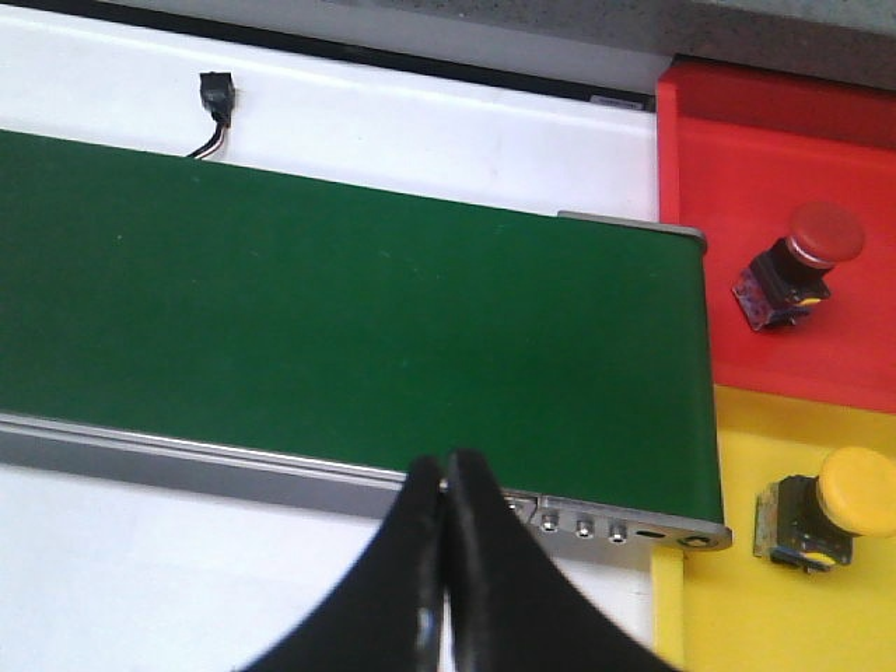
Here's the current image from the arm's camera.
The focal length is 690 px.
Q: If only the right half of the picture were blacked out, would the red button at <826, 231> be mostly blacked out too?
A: yes
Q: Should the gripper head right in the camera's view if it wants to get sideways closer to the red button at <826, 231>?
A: yes
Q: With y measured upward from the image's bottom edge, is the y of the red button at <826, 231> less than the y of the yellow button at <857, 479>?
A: no
